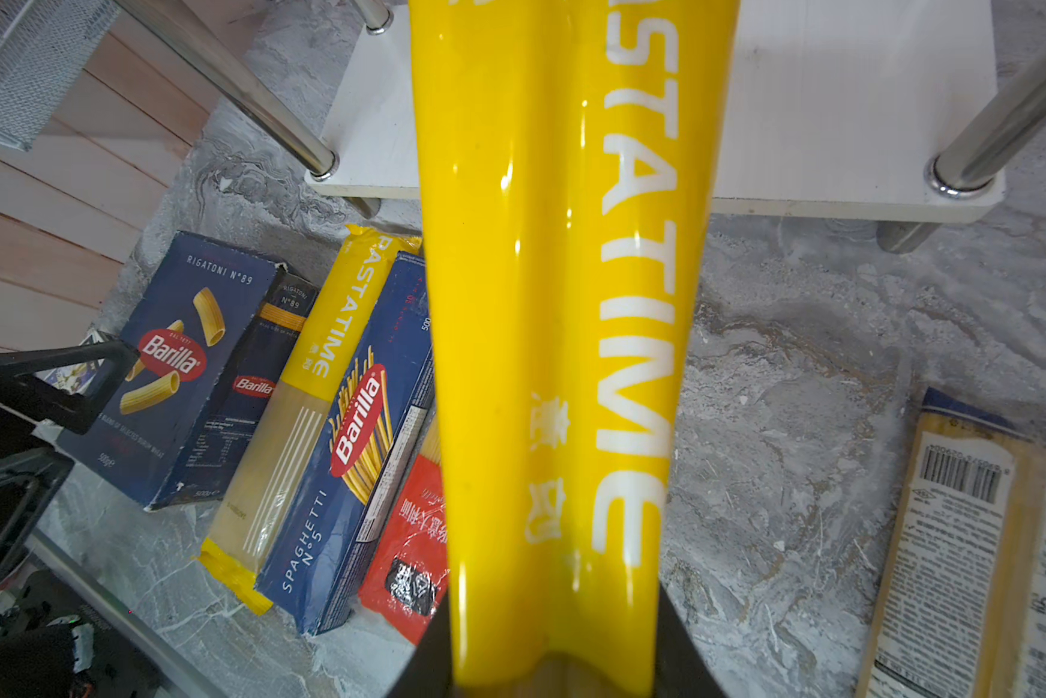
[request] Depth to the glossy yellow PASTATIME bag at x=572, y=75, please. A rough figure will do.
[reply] Maybe 61 millimeters.
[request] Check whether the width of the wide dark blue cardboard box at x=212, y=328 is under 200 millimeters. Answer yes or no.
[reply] Yes.
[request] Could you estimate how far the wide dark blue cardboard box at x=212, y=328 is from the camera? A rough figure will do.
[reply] I'd say 342 millimeters.
